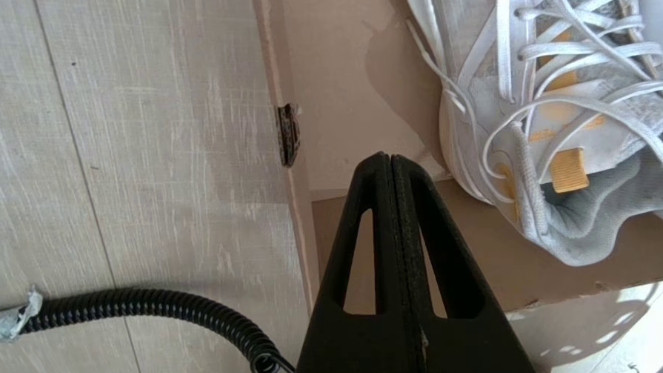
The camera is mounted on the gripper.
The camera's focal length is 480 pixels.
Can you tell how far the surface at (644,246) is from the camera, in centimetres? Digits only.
30.5
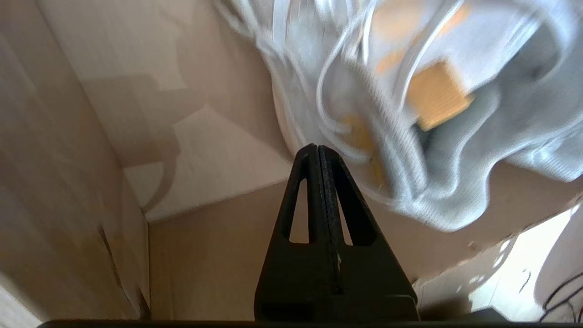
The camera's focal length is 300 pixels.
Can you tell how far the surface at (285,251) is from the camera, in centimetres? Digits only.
8.0
